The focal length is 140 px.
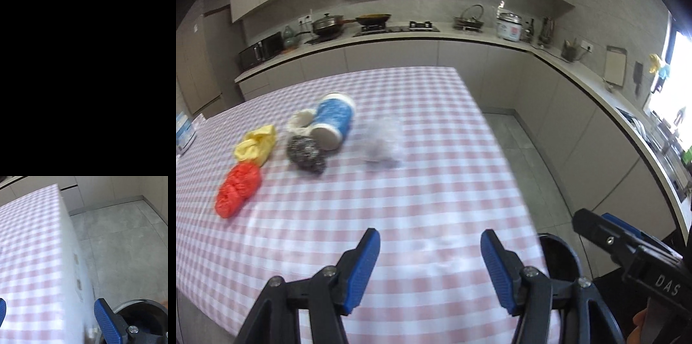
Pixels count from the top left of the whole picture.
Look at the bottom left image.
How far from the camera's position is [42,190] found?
52.2 centimetres

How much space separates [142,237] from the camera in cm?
142.0

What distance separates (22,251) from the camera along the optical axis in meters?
0.299

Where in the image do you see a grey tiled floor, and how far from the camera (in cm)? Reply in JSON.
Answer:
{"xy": [128, 247], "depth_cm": 138.2}

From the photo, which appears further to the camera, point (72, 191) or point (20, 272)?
point (72, 191)

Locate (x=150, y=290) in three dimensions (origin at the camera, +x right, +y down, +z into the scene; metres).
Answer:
(0.570, 0.238, 1.064)

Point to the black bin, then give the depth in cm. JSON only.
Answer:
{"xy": [142, 301], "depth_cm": 36.4}

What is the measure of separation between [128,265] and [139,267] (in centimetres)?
11.1

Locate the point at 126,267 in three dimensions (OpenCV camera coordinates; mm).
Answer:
(388, 65, 1250)

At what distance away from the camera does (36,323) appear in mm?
187

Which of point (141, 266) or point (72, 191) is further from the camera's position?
point (72, 191)

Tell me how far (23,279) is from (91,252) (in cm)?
121.2

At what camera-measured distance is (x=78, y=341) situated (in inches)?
10.55

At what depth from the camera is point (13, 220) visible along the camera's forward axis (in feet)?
1.360

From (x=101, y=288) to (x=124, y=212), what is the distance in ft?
3.563

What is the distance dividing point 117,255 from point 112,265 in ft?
0.413

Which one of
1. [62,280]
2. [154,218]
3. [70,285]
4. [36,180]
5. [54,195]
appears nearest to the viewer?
[62,280]

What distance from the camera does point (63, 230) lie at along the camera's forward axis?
1.149ft

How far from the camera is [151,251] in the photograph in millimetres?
1291
